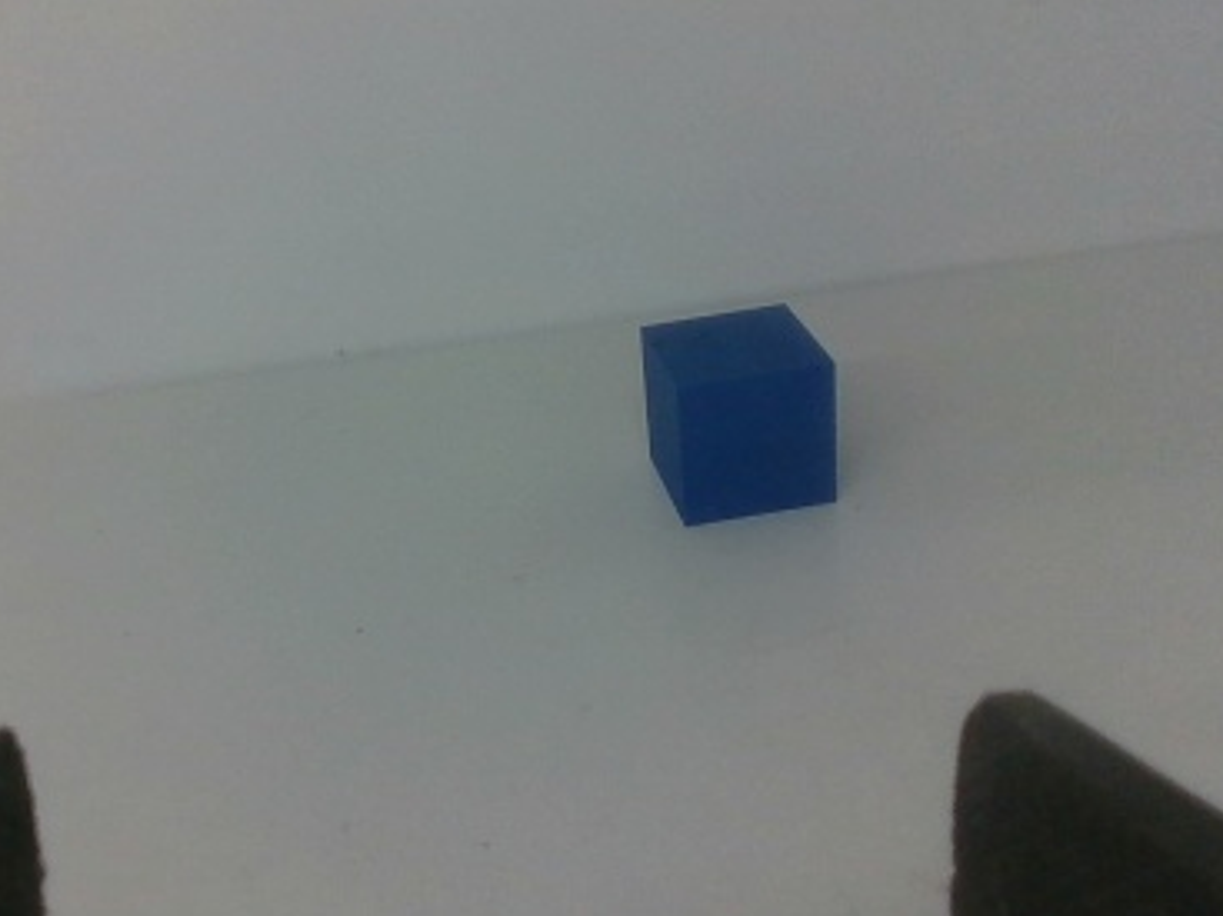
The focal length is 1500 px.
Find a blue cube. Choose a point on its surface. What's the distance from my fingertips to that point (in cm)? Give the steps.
Where the fingertips would meet: pixel (523, 806), depth ≈ 11.9 cm
Blue cube: pixel (748, 411), depth ≈ 47.2 cm
Forward = object depth − fingertip depth = 47.2 − 11.9 = 35.3 cm
Right of the fingertips ≈ 8.1 cm
Down from the fingertips ≈ -3.9 cm
Straight-line distance = √(forward² + right² + down²) = √(35.3² + 8.1² + (-3.9)²) = 36.4 cm
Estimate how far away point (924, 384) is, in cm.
56.3
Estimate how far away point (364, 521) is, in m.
0.530
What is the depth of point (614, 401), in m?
0.589
